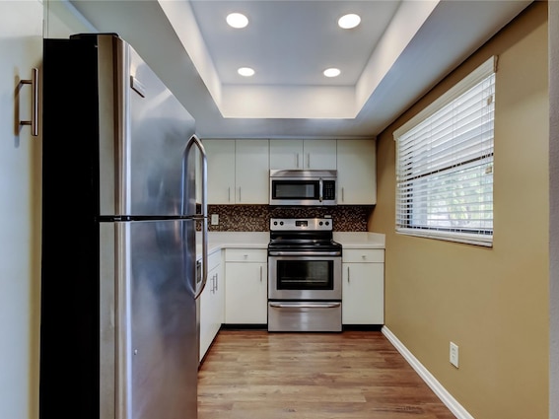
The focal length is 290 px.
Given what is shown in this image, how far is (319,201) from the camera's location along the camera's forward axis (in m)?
3.19

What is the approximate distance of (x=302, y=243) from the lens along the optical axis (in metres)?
3.33

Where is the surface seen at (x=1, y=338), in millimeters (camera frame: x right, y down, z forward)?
(-634, 296, 687)

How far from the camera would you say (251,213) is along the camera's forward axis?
3.54m

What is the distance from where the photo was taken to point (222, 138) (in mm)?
3315

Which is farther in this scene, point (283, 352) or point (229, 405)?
point (283, 352)

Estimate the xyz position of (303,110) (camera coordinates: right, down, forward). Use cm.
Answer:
(22, -89, 262)

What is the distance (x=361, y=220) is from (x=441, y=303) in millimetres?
1707

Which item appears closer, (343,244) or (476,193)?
(476,193)

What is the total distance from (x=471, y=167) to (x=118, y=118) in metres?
1.70

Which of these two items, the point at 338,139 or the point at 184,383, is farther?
the point at 338,139

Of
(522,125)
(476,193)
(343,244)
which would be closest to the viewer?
(522,125)

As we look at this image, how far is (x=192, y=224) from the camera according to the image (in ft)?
4.59

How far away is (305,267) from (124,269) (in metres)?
2.25

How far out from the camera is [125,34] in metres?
1.42

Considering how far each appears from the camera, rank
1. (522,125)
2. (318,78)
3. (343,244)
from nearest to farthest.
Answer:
1. (522,125)
2. (318,78)
3. (343,244)

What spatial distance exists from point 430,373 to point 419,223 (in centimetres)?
106

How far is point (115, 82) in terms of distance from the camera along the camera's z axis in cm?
83

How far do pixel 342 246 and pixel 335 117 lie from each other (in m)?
1.26

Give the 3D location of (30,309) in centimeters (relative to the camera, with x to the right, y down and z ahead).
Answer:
(-64, 26, 77)

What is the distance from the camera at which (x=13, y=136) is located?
2.35 ft

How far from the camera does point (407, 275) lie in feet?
7.78

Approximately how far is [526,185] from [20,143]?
1.74 meters
